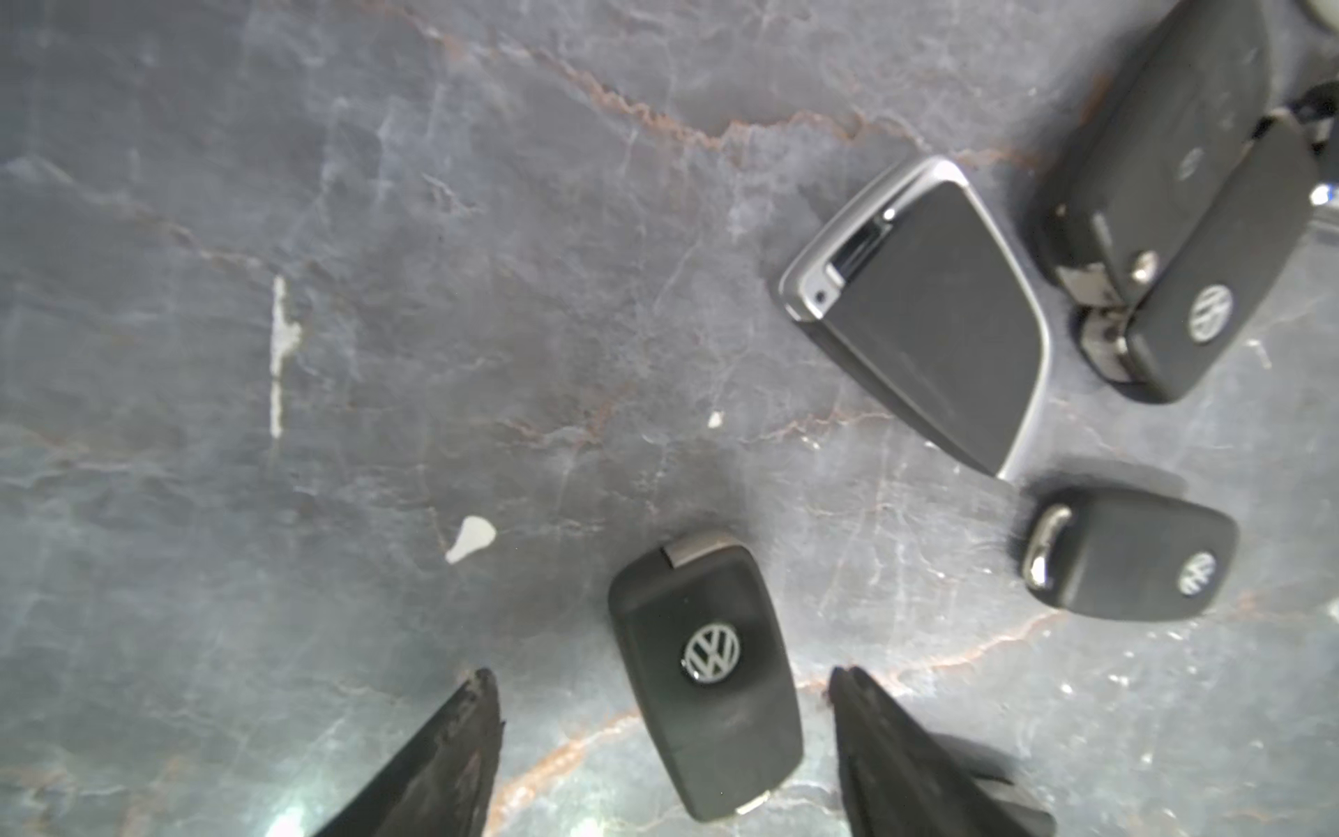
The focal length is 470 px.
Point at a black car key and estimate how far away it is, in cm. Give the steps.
Position in the image: (690, 605)
Edges: (636, 700), (785, 652)
Size in the image = √((785 - 636)² + (700 - 652)²) = 157 px
True size ≈ 3.3 cm
Depth = focal length × true size / size in the image = 470 × 3.3 / 157 = 9.9 cm
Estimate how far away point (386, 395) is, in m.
0.086
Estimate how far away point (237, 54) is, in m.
0.071
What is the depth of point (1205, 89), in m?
0.099
